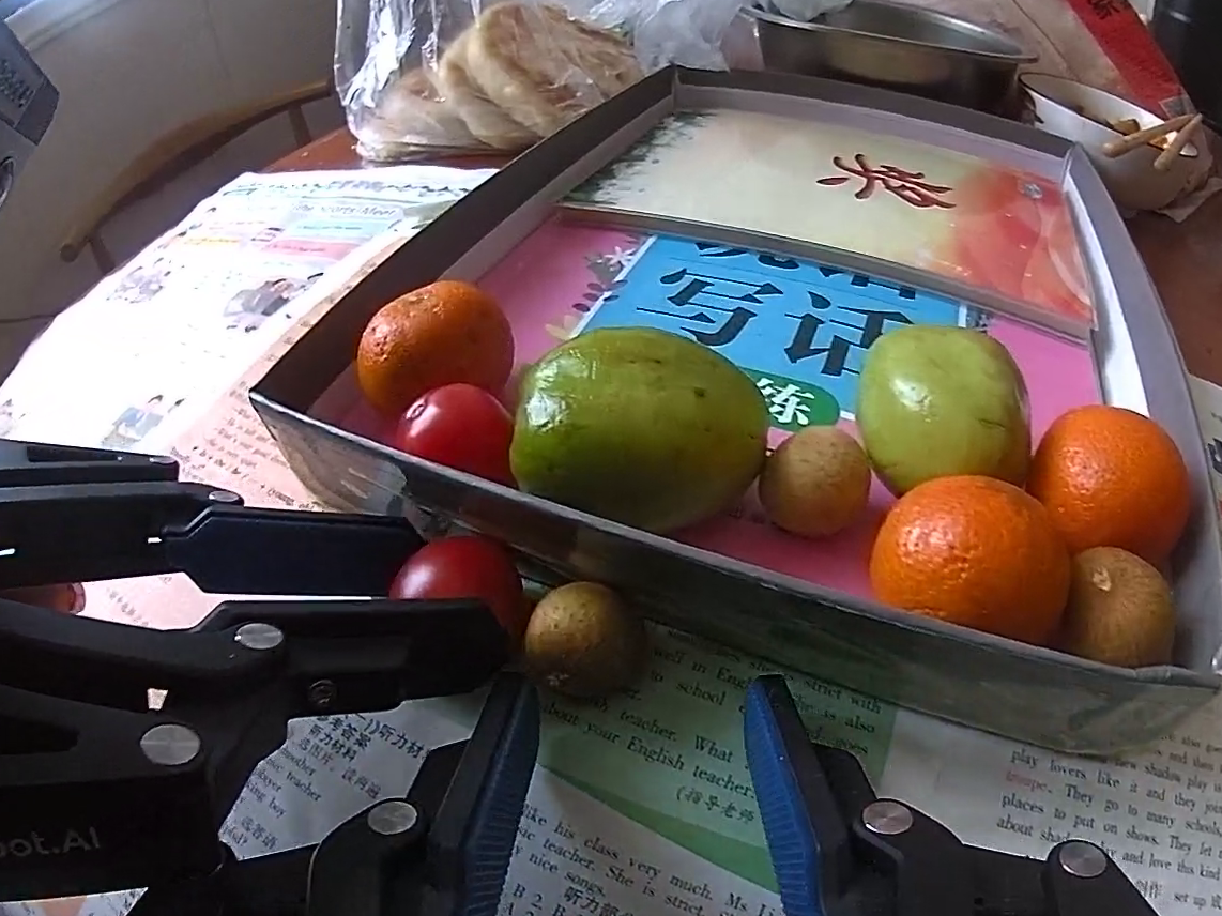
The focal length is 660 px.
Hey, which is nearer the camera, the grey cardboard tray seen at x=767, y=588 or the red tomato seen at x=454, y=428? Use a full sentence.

Out of the grey cardboard tray seen at x=767, y=588 and the red tomato seen at x=454, y=428, closest to the camera is the grey cardboard tray.

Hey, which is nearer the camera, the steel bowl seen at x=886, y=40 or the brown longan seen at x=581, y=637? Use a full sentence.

Out of the steel bowl seen at x=886, y=40 and the brown longan seen at x=581, y=637, closest to the camera is the brown longan.

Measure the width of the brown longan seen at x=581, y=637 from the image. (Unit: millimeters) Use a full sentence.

The breadth of the brown longan seen at x=581, y=637 is about 24 mm.

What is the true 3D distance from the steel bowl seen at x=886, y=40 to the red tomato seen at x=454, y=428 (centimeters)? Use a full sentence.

As the crow flies, the steel bowl seen at x=886, y=40 to the red tomato seen at x=454, y=428 is 29.6 cm.

